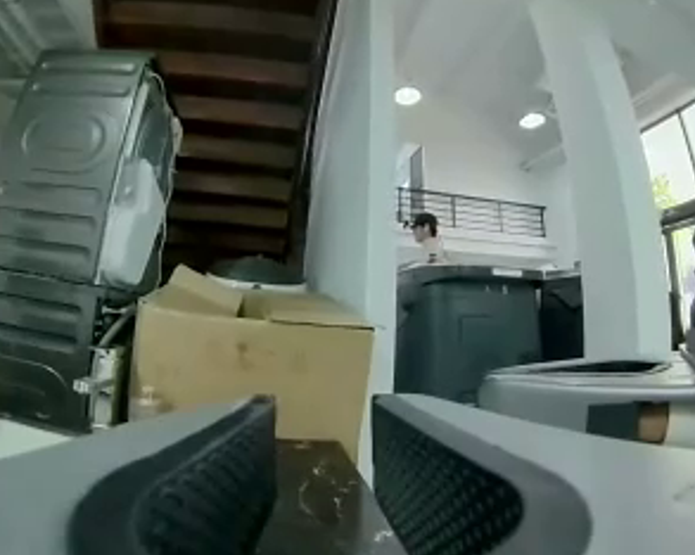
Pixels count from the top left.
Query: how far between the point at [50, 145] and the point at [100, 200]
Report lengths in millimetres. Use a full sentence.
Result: The estimated distance from the point at [100, 200] to the point at [50, 145] is 280mm.
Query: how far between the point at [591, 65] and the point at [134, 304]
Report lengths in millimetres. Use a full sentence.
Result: The estimated distance from the point at [134, 304] to the point at [591, 65] is 1925mm.
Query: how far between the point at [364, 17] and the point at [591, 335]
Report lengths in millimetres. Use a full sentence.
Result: The estimated distance from the point at [591, 335] to the point at [364, 17] is 1494mm.
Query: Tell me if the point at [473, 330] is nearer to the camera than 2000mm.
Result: yes
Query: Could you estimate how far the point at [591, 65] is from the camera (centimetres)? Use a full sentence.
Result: The point at [591, 65] is at a depth of 109.1cm.
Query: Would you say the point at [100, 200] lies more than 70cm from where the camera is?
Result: yes
